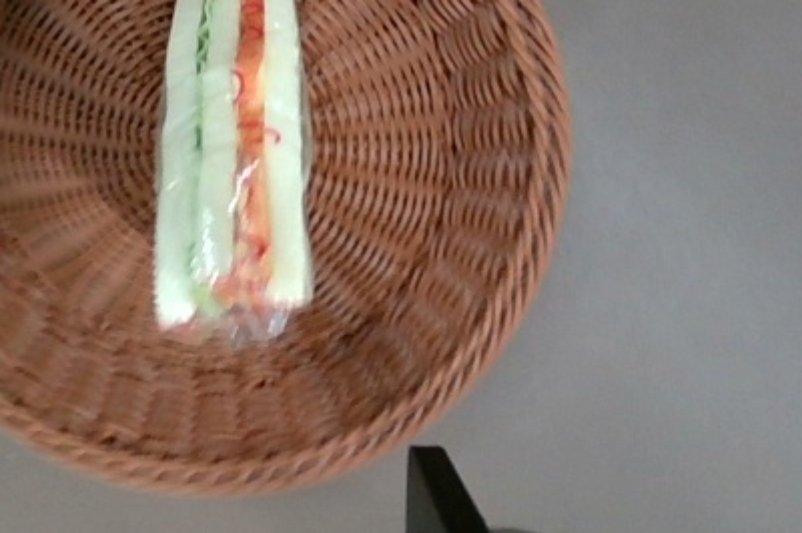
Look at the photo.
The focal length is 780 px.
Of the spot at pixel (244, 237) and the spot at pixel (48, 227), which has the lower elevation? The spot at pixel (48, 227).
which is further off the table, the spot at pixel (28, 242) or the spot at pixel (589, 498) The spot at pixel (28, 242).
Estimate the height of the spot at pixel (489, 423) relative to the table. Around 0.0 inches.
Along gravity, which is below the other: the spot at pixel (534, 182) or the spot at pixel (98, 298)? The spot at pixel (98, 298).
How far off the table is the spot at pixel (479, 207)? Around 1.1 inches.
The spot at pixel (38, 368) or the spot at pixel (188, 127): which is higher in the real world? The spot at pixel (188, 127).
